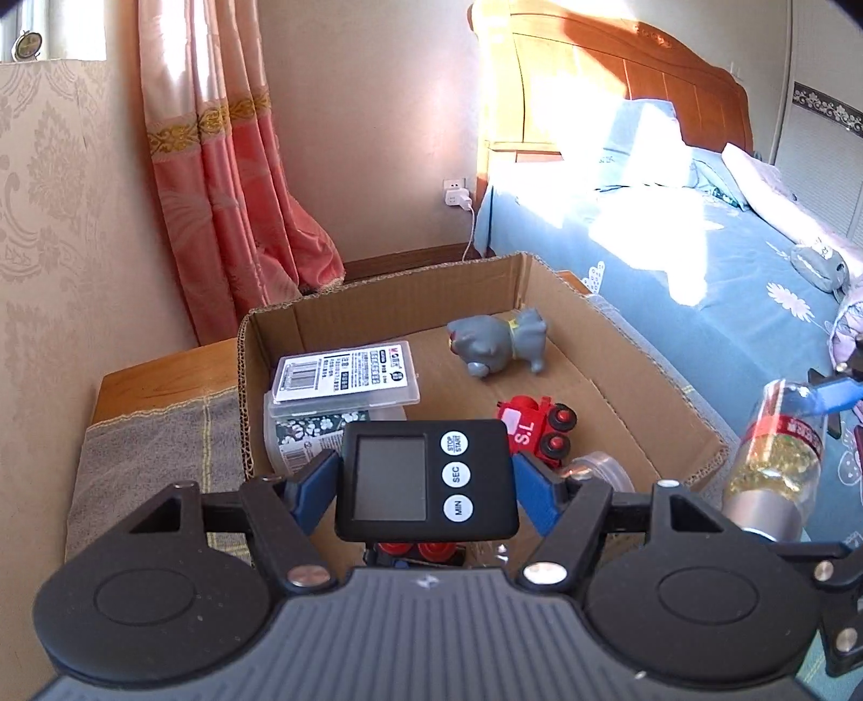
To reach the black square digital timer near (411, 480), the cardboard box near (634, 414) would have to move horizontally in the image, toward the left.
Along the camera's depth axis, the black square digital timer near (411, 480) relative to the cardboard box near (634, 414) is closer.
